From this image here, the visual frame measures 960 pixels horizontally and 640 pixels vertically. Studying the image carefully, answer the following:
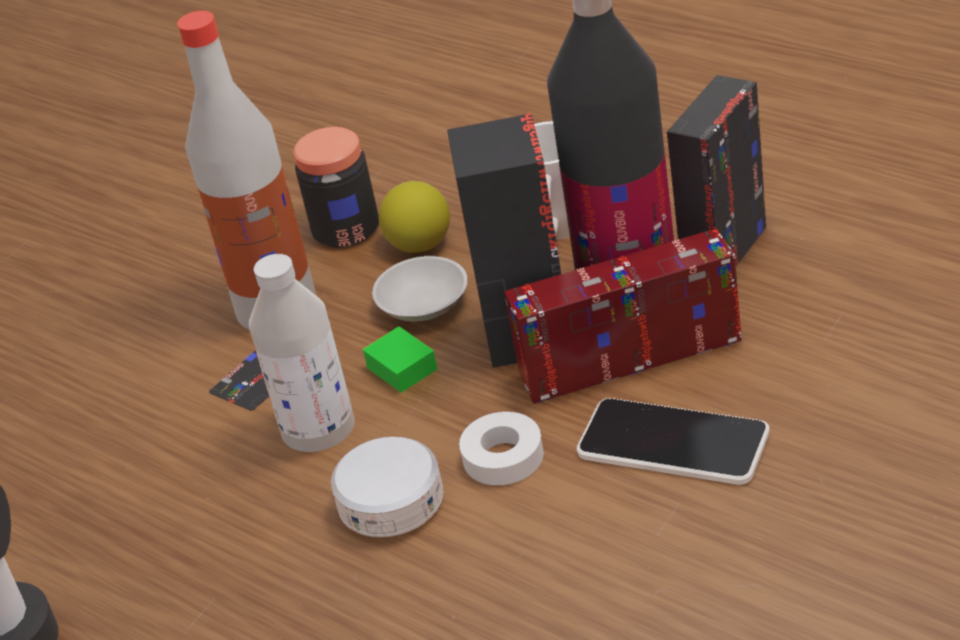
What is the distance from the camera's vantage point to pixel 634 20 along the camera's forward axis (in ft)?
6.467

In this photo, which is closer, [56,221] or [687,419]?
[687,419]

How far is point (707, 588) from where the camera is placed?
1318 millimetres

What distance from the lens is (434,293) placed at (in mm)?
1637

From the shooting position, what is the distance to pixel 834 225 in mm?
1632

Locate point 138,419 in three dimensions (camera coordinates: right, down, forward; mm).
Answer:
(-296, 86, 1568)

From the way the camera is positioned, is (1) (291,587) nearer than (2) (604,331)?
Yes

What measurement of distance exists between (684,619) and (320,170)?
586mm

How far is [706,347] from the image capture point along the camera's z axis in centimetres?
152.0

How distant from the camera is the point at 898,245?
1.596 m

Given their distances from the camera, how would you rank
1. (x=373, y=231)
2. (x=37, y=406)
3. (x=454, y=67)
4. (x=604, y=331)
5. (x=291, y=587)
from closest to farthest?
1. (x=291, y=587)
2. (x=604, y=331)
3. (x=37, y=406)
4. (x=373, y=231)
5. (x=454, y=67)

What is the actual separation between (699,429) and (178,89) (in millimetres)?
835

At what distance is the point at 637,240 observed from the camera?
1.498m

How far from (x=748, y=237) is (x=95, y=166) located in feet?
2.338

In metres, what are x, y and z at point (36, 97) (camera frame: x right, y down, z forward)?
(-0.500, -0.251, 2.040)

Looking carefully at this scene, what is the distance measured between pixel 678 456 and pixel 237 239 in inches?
17.13

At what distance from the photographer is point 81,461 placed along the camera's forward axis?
153.6 cm

